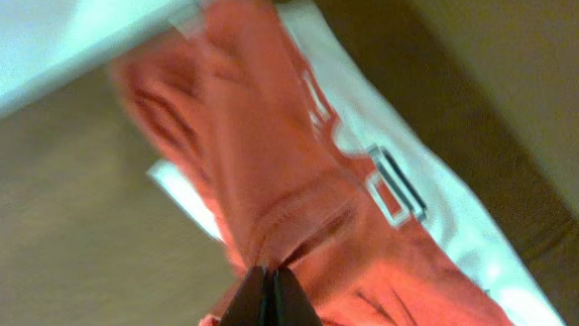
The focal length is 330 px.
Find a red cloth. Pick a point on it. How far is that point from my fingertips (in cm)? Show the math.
Where the fingertips would meet: at (268, 283), depth ≈ 9.5 cm
Red cloth: at (215, 92), depth ≈ 32.5 cm
Ahead = object depth - fingertip depth = 32.5 - 9.5 = 23.0 cm
Right of the fingertips ≈ -5.3 cm
Down from the fingertips ≈ -10.5 cm
Distance = sqrt(ahead^2 + right^2 + down^2) = sqrt(23.0^2 + (-5.3)^2 + (-10.5)^2) = 25.8 cm
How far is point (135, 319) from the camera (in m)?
0.31
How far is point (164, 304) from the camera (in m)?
0.31
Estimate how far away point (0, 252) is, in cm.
32.7
